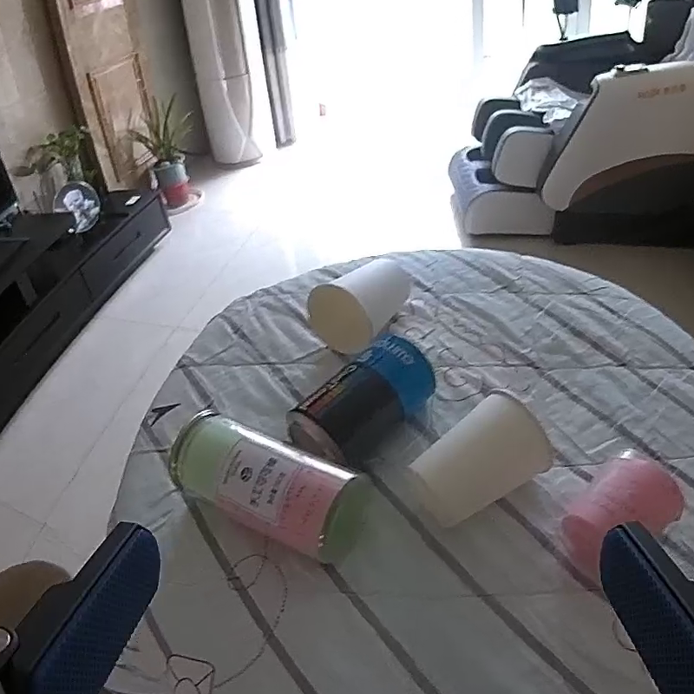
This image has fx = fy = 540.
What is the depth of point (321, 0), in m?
2.533
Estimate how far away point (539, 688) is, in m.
0.279
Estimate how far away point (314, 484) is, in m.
0.329
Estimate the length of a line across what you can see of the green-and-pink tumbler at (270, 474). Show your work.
Real span: about 6.2 cm
Opposite edges: (248, 527), (284, 443)
Span in pixels = sqrt((284 - 248)^2 + (527 - 443)^2) = 91 px
